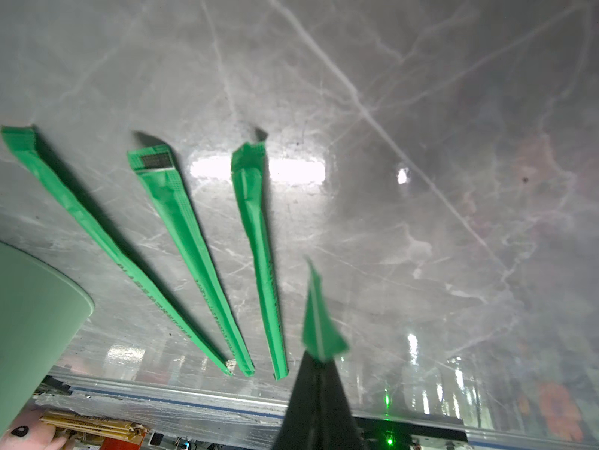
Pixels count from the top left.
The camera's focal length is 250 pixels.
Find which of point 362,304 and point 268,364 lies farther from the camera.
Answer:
point 268,364
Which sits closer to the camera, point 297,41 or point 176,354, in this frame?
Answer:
point 297,41
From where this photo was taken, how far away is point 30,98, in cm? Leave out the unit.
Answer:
8.5
